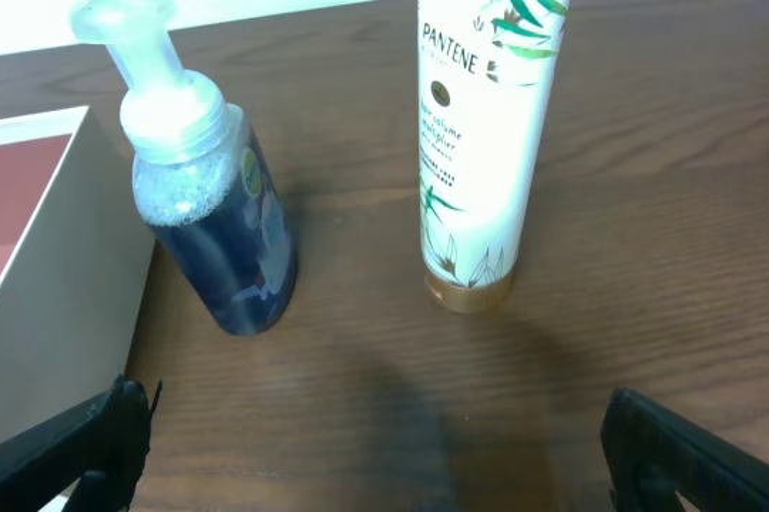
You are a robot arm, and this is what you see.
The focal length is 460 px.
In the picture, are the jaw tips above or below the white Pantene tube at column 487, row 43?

below

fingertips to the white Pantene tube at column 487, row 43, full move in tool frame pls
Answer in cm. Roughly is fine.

right: 3 cm; up: 7 cm; forward: 8 cm

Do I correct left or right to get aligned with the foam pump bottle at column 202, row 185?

left

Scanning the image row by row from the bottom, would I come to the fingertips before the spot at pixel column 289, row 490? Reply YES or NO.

NO

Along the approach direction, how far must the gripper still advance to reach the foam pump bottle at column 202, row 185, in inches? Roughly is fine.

about 4 in

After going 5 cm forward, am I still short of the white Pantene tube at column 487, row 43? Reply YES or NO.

YES

